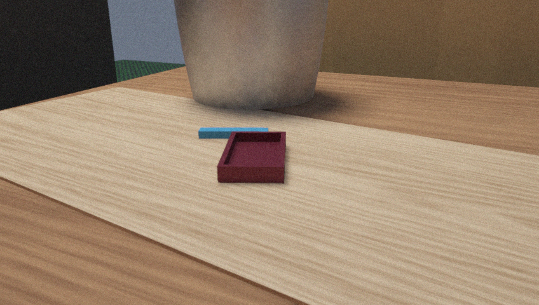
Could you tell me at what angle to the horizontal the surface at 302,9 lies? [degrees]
85°
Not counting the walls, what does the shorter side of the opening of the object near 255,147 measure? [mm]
37 mm
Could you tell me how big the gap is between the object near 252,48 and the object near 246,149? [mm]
116 mm
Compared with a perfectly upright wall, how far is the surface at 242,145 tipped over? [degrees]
90°
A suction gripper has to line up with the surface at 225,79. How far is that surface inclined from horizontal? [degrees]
81°
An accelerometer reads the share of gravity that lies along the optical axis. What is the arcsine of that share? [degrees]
19°
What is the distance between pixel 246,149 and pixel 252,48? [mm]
148 mm
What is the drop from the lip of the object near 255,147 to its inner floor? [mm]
8 mm
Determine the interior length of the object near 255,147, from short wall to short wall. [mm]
74 mm
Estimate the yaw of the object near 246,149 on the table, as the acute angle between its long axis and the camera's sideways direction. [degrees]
87°
